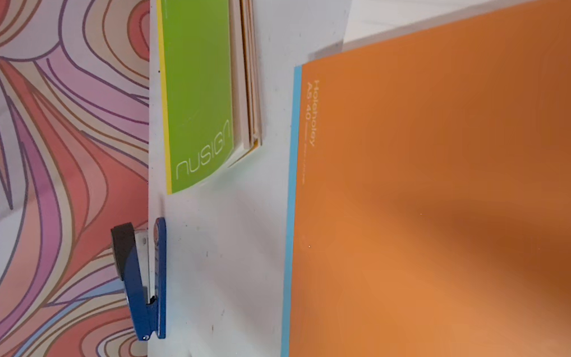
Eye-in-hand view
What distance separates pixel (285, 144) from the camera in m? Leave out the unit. 0.232
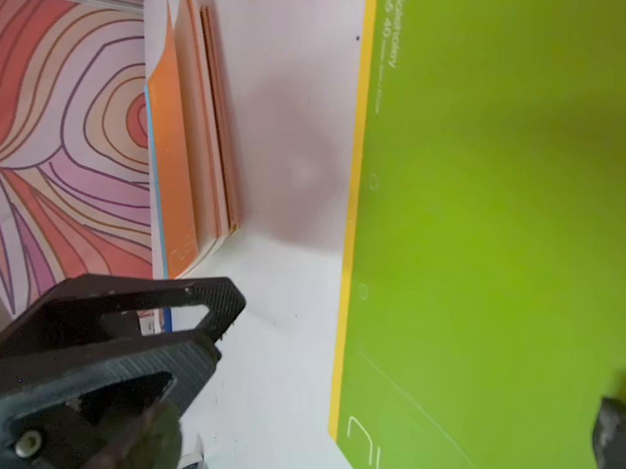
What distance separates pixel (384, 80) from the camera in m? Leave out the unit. 0.176
